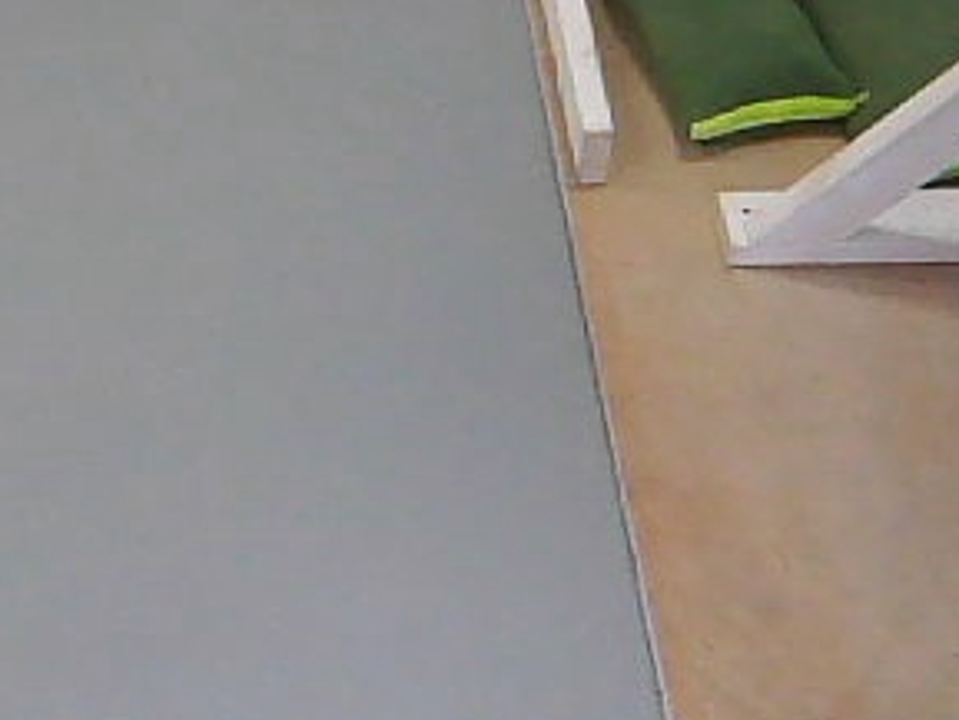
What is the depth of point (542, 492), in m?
1.548
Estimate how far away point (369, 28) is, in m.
1.995
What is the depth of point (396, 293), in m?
1.704
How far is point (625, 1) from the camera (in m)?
1.922
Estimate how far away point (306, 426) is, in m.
1.594
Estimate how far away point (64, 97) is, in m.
1.920
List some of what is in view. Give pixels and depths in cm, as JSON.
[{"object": "white diagonal wooden brace", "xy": [924, 134], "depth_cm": 158.0}]
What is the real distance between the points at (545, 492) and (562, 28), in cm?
59.4
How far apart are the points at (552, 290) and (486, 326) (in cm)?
8.7
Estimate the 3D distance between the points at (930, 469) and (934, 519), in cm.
5.3
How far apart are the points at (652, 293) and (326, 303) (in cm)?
33.5
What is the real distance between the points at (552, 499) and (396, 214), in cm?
40.5
